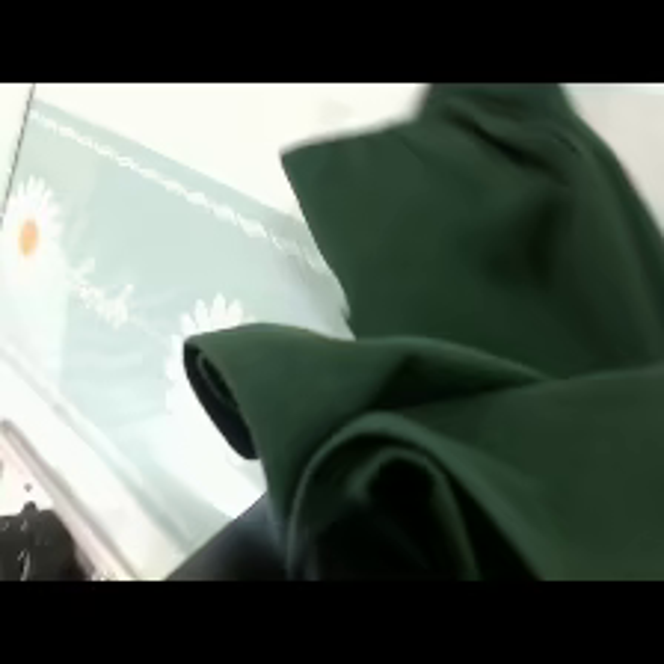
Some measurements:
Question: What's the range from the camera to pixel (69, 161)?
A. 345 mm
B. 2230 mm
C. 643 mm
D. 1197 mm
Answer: C.

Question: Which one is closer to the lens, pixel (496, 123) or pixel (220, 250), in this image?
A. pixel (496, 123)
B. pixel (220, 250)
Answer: A.

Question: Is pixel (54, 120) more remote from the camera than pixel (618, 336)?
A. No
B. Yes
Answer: B.

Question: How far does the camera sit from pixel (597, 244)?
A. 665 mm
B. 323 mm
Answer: B.

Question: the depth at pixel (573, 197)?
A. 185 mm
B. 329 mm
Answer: B.

